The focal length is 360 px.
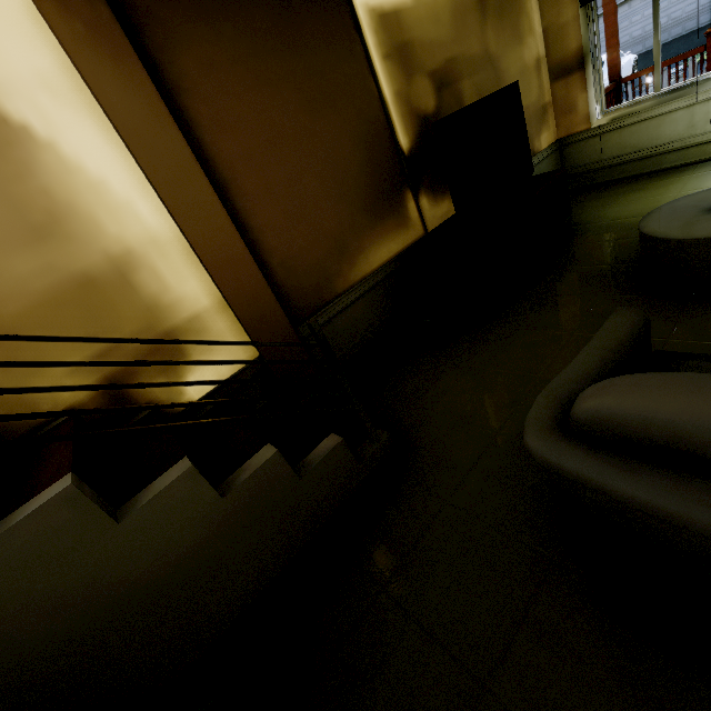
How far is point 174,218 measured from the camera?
2068 mm

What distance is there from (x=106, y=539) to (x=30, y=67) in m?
2.15

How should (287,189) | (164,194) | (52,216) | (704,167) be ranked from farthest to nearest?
1. (704,167)
2. (287,189)
3. (164,194)
4. (52,216)

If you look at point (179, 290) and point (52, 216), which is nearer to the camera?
point (52, 216)

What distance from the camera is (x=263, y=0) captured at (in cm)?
227

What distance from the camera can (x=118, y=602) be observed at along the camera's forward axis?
1273 mm

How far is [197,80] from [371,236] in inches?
60.6

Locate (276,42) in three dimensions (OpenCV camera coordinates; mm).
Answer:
(-524, -2062, 2344)

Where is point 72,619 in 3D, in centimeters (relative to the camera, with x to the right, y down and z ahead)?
(-95, 89, 120)

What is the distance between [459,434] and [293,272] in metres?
1.61

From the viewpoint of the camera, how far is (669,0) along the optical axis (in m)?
16.4

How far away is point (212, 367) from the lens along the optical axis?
7.72ft

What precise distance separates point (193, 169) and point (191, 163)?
3cm

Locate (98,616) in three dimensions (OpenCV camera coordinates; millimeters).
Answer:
(-897, 909, 1240)

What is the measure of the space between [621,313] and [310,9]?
2824 millimetres

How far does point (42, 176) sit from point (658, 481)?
2642 millimetres

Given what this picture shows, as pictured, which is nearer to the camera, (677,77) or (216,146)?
(216,146)

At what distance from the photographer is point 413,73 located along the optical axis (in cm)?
309

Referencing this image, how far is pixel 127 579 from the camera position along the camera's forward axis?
4.21ft

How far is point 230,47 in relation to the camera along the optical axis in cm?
218

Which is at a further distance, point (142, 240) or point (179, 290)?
point (179, 290)

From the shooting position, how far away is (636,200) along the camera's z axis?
3791 mm

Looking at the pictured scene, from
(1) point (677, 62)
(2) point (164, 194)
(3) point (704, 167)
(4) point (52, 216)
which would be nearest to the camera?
(4) point (52, 216)
